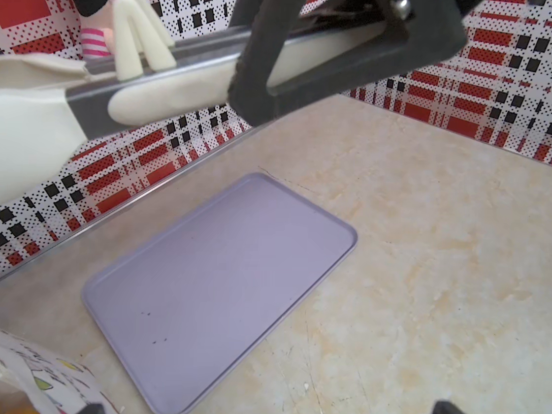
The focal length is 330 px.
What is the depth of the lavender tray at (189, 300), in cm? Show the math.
Real size ≈ 38.5 cm
Edge pixels: (119, 358), (334, 216)
Size in pixels = √((334 − 119)² + (358 − 216)²) = 258 px
Depth = focal length × real size ÷ size in pixels = 330 × 38.5 ÷ 258 = 49.2 cm
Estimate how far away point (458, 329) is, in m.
0.42
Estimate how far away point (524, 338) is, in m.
0.41
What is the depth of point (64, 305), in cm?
50.2
